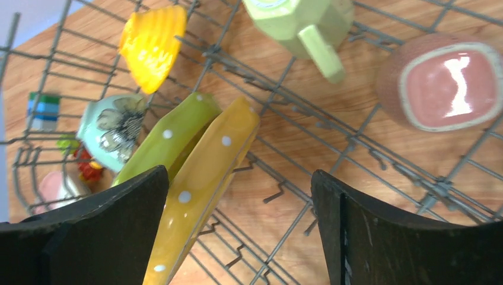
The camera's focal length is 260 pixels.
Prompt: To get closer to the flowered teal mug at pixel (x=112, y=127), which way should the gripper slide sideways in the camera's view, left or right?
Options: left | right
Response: left

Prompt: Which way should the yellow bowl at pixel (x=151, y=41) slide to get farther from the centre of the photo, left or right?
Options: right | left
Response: left

